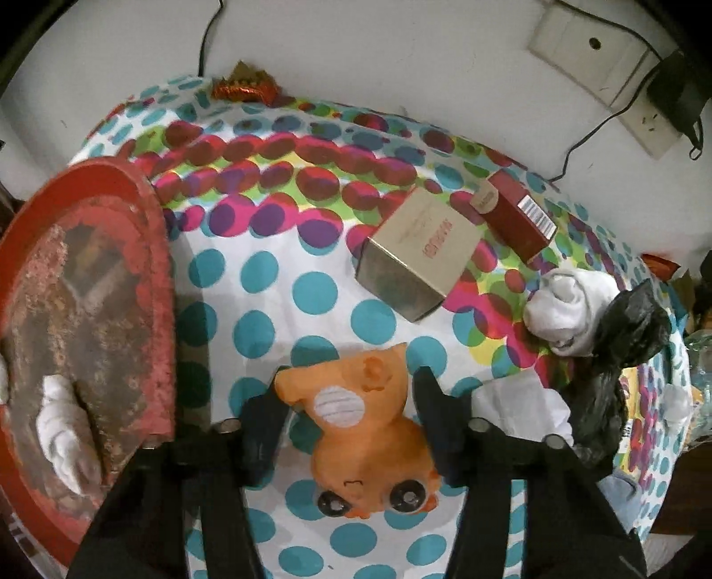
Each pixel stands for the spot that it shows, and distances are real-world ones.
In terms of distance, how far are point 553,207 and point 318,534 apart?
31.5 centimetres

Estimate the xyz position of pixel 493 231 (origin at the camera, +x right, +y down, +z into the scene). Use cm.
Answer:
(10.2, -5.2, 17.7)

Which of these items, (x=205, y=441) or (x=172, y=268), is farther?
(x=172, y=268)

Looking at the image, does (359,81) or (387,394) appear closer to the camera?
(387,394)

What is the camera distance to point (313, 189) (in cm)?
16.8

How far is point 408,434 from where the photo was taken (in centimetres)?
9.1

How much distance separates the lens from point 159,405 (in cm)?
8.3

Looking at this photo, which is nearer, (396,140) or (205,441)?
(205,441)

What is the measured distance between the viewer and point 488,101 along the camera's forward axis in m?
0.17

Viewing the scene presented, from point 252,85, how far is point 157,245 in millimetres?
196

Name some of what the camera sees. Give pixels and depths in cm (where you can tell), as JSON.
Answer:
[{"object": "black plastic bag", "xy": [623, 346]}, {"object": "orange plush toy", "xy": [368, 427], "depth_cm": 8.9}, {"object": "white rolled sock", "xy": [67, 427]}, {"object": "beige box", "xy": [423, 249], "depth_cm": 11.3}, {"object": "red tray", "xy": [156, 276], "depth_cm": 9.9}, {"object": "red box", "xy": [521, 213], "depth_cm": 15.1}]

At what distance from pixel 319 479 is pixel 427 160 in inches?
8.68

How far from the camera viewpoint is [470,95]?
0.553ft

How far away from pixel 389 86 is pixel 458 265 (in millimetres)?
189

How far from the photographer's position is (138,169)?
11.8 cm

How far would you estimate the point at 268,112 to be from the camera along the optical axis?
0.634 feet

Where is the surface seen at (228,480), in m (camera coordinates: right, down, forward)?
(-0.032, 0.045, 0.053)

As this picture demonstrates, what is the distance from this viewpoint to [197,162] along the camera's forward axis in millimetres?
167
